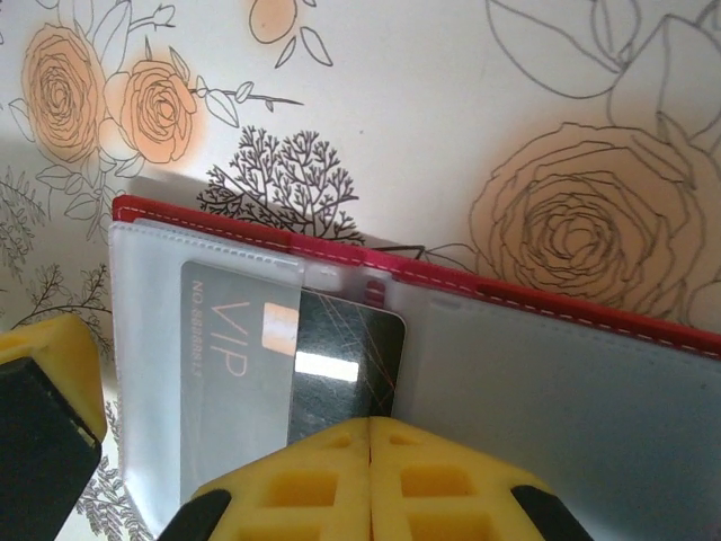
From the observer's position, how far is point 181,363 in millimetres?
119

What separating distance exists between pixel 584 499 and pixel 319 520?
0.06 m

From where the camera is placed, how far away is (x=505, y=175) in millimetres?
79

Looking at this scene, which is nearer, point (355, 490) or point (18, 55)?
point (355, 490)

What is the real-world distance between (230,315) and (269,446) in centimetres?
3.6

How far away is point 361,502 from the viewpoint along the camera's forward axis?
0.06 metres

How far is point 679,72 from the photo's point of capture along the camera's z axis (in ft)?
0.21

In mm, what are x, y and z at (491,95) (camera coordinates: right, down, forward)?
(23, -31, 78)

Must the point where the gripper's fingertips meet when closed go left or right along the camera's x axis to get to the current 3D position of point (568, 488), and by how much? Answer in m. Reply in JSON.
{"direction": "right", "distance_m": 0.038}

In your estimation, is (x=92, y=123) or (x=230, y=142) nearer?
(x=230, y=142)

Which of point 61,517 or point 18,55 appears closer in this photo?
point 61,517

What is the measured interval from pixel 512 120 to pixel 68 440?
0.13 meters

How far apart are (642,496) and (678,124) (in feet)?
0.21

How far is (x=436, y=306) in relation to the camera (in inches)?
3.38

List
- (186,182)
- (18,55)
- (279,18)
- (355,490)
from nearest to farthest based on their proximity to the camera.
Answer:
(355,490) < (279,18) < (186,182) < (18,55)

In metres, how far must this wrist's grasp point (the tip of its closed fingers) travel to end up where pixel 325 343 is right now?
0.02

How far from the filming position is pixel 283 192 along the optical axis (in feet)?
0.33

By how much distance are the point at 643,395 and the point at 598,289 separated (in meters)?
0.02

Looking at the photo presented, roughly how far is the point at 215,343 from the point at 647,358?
0.306ft

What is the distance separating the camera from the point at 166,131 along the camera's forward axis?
0.11 meters

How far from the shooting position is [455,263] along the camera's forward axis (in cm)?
8.7

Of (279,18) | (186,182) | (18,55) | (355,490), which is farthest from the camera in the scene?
(18,55)

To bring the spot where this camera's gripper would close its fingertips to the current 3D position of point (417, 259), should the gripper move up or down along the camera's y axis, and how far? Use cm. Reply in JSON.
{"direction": "up", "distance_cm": 3.8}

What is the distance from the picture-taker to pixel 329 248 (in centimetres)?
9.5

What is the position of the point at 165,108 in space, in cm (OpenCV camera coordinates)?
(-5.1, -4.2, 11.3)

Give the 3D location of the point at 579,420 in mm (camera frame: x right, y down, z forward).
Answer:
(39, 28, 80)

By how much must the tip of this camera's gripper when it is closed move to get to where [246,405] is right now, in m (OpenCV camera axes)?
(-0.031, -0.001, 0.019)
